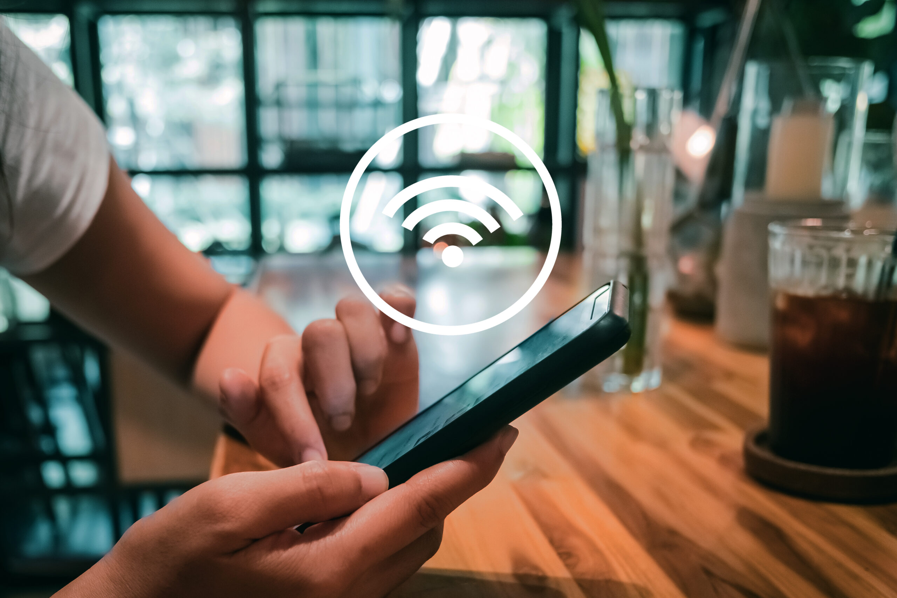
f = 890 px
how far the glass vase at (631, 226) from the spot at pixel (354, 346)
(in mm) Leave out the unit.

246

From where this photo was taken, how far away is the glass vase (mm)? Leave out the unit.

566

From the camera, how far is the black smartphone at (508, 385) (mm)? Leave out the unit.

315

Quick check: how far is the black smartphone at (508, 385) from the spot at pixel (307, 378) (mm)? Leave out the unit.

121

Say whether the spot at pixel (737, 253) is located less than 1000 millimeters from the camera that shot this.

Yes.

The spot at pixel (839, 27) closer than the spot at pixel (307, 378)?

No.

